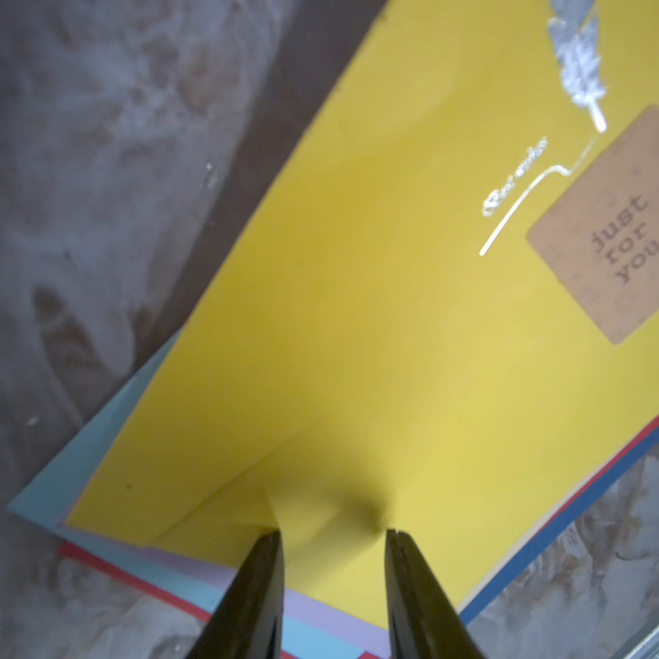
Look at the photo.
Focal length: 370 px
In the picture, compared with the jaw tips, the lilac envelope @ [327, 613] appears lower.
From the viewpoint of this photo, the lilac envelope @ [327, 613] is 0.104 meters away.
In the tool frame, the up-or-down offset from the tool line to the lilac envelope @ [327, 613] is 0.023 meters down.
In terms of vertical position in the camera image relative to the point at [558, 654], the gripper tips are further up.
